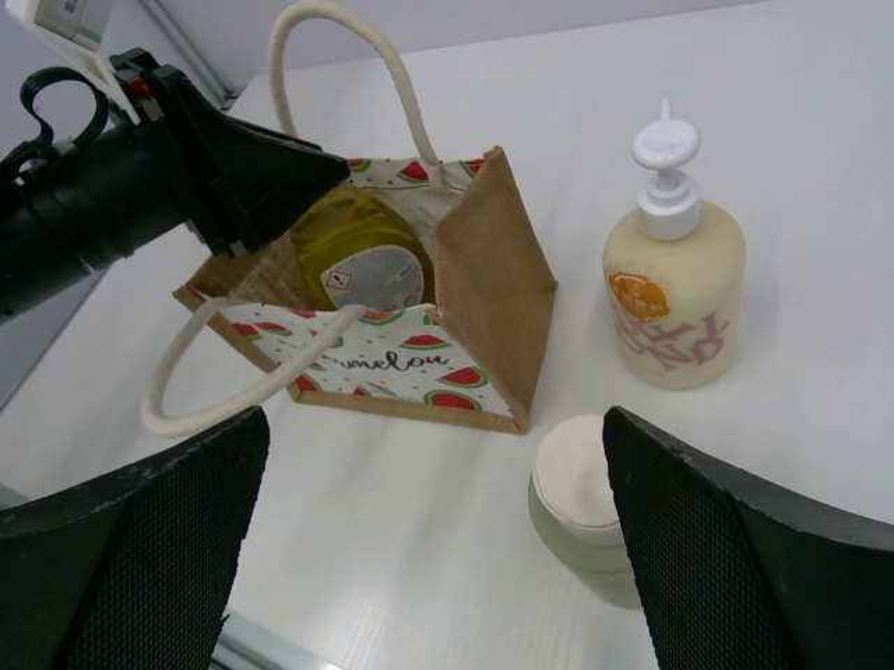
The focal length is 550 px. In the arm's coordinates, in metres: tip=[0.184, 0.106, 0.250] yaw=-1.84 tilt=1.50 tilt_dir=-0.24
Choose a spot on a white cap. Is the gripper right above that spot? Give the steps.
White cap: at (665, 145)
Where the gripper would land: (534, 535)
Error right in the image ~ 0.092 m
Error up in the image ~ 0.146 m
Image right, in the arm's axes = (cos(yaw), sin(yaw)) = (cos(-1.84), sin(-1.84)) = (-0.266, -0.964)
Image up, in the arm's axes = (-sin(yaw), cos(yaw)) = (0.964, -0.266)
Move = error right * image right + error up * image up = 0.092 * (-0.266, -0.964) + 0.146 * (0.964, -0.266) = (0.116, -0.128) m
Goal = tip + move = (0.184, 0.106) + (0.116, -0.128) = (0.300, -0.022) m
Distance to move = sqrt(0.116**2 + (-0.128)**2) = 0.173 m
Lined up (within 0.02 m)? 0.173 >= 0.02, so no
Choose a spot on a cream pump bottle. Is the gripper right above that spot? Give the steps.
Cream pump bottle: at (675, 254)
Where the gripper would land: (534, 535)
Error right in the image ~ 0.090 m
Error up in the image ~ 0.132 m
Image right, in the arm's axes = (cos(yaw), sin(yaw)) = (cos(-1.84), sin(-1.84)) = (-0.266, -0.964)
Image up, in the arm's axes = (-sin(yaw), cos(yaw)) = (0.964, -0.266)
Move = error right * image right + error up * image up = 0.090 * (-0.266, -0.964) + 0.132 * (0.964, -0.266) = (0.103, -0.122) m
Goal = tip + move = (0.184, 0.106) + (0.103, -0.122) = (0.287, -0.016) m
Distance to move = sqrt(0.103**2 + (-0.122)**2) = 0.160 m
Lined up (within 0.02 m)? 0.160 >= 0.02, so no
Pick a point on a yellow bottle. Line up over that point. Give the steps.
Yellow bottle: at (361, 254)
Where the gripper would land: (534, 535)
Error right in the image ~ -0.105 m
Error up in the image ~ 0.208 m
Image right, in the arm's axes = (cos(yaw), sin(yaw)) = (cos(-1.84), sin(-1.84)) = (-0.266, -0.964)
Image up, in the arm's axes = (-sin(yaw), cos(yaw)) = (0.964, -0.266)
Move = error right * image right + error up * image up = -0.105 * (-0.266, -0.964) + 0.208 * (0.964, -0.266) = (0.228, 0.046) m
Goal = tip + move = (0.184, 0.106) + (0.228, 0.046) = (0.412, 0.152) m
Distance to move = sqrt(0.228**2 + 0.046**2) = 0.233 m
Lined up before the move (within 0.02 m)? 0.233 >= 0.02, so no
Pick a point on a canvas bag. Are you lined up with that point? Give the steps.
Canvas bag: at (457, 362)
Where the gripper would land: (534, 535)
Error right in the image ~ -0.045 m
Error up in the image ~ 0.121 m
Image right, in the arm's axes = (cos(yaw), sin(yaw)) = (cos(-1.84), sin(-1.84)) = (-0.266, -0.964)
Image up, in the arm's axes = (-sin(yaw), cos(yaw)) = (0.964, -0.266)
Move = error right * image right + error up * image up = -0.045 * (-0.266, -0.964) + 0.121 * (0.964, -0.266) = (0.129, 0.011) m
Goal = tip + move = (0.184, 0.106) + (0.129, 0.011) = (0.313, 0.117) m
Distance to move = sqrt(0.129**2 + 0.011**2) = 0.129 m
Lined up (within 0.02 m)? 0.129 >= 0.02, so no
